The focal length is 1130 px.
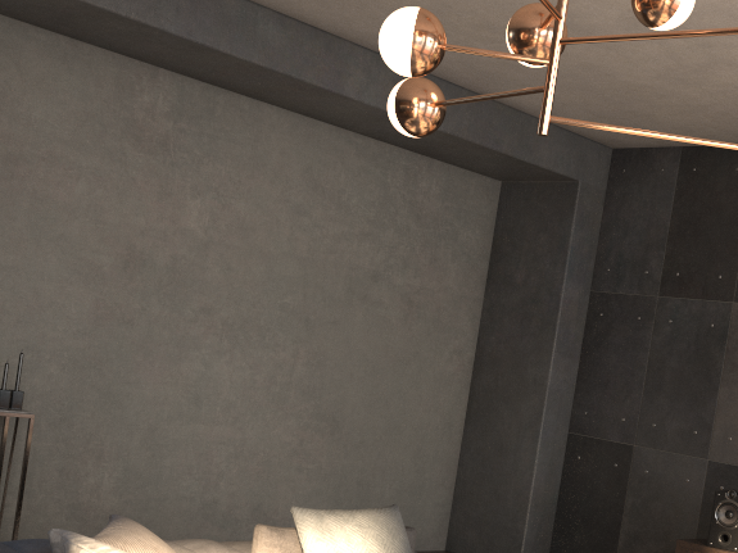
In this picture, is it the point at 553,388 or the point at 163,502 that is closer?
the point at 163,502

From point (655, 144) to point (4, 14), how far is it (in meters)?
4.11

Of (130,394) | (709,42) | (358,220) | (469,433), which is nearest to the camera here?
(709,42)

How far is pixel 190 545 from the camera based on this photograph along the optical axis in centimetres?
411

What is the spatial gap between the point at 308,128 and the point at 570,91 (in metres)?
1.65

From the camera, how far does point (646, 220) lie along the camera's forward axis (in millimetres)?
7702

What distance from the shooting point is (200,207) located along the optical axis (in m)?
6.77

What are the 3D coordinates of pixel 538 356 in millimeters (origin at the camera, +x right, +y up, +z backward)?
(1181, -551, -7841)

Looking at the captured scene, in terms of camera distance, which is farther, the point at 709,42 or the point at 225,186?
the point at 225,186

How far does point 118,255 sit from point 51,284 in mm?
413

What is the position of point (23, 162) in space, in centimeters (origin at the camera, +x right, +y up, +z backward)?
(-176, 57, -609)

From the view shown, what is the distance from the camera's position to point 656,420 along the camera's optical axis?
24.1 ft

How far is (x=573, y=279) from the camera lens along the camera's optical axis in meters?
7.83

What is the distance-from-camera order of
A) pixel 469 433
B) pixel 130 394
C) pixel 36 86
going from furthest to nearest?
pixel 469 433 > pixel 130 394 > pixel 36 86

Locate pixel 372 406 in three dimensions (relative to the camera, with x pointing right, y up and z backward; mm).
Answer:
(26, -880, -7692)

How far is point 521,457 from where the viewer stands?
7.80 meters

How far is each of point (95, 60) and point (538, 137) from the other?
2824 mm

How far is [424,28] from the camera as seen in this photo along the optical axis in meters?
3.19

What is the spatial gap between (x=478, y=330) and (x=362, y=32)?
2.78 meters

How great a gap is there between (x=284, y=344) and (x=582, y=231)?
7.37 feet

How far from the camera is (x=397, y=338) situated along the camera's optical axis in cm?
780

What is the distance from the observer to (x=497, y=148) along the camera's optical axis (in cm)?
727

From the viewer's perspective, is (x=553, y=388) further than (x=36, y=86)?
Yes
